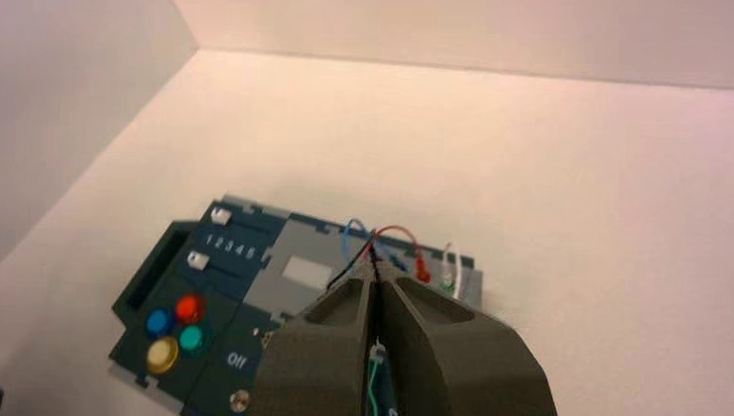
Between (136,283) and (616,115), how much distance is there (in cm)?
61.3

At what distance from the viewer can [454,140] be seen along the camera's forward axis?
0.558 metres

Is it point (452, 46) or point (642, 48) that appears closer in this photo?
point (642, 48)

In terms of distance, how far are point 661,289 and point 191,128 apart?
2.335 ft

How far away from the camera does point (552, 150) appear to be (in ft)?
1.684

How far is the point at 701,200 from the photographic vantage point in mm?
436

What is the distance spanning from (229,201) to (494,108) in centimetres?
38.4

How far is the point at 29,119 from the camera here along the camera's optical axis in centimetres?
61.4

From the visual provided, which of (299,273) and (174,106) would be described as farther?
(174,106)

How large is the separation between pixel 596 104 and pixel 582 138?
0.064 metres

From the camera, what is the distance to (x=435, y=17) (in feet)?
1.912

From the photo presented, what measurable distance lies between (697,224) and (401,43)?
454mm

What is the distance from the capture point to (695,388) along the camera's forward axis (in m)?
0.346

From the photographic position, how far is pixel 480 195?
0.499 metres

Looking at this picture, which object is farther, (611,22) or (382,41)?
(382,41)

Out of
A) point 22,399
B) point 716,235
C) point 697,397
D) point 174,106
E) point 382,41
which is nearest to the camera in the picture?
point 697,397

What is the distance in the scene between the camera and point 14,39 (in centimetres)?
57.3

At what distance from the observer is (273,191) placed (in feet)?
1.896

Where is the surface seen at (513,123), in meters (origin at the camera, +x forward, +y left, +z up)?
(0.552, -0.199, 0.115)

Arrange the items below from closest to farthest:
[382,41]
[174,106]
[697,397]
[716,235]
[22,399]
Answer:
[697,397] → [716,235] → [22,399] → [382,41] → [174,106]

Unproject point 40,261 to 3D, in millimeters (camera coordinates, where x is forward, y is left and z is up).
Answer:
(603, 514, -85)

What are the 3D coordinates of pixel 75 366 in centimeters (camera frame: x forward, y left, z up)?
(48.4, 36.7, -20.0)

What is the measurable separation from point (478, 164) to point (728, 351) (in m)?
0.299
